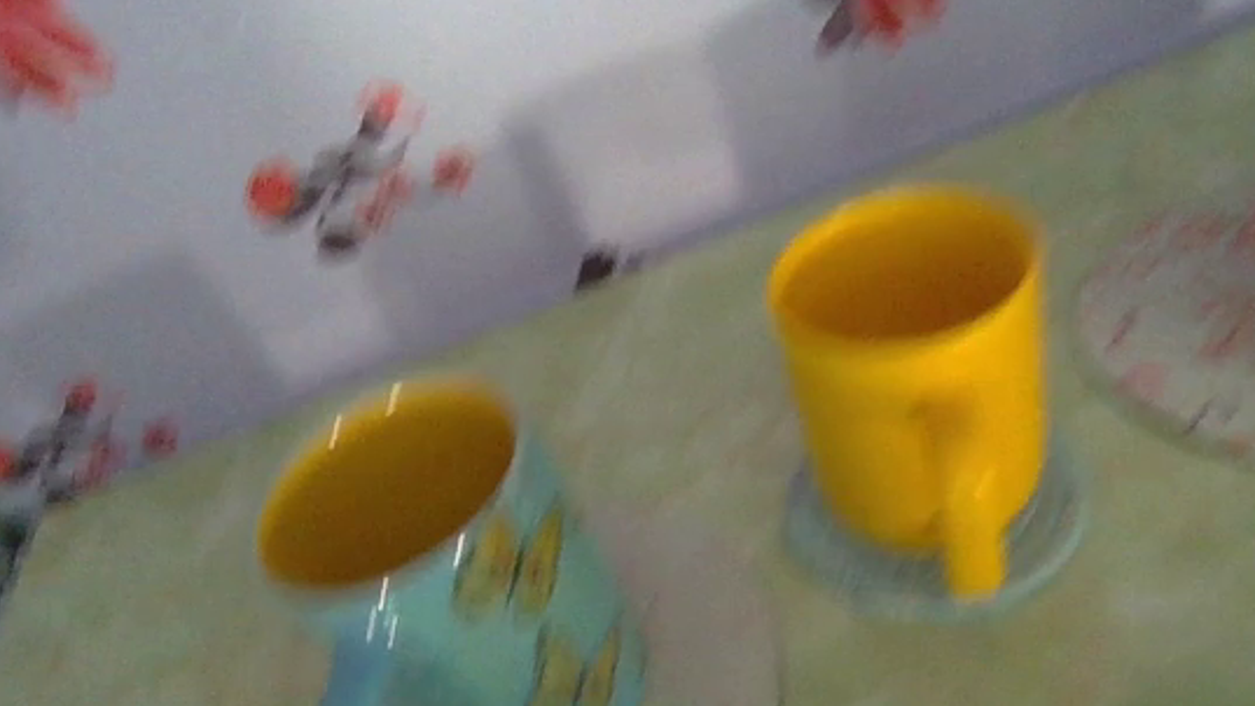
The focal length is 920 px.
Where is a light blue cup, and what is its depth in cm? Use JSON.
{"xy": [473, 623], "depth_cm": 24.0}
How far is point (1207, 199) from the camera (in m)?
0.416
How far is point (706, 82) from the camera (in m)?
0.495
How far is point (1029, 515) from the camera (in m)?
0.320
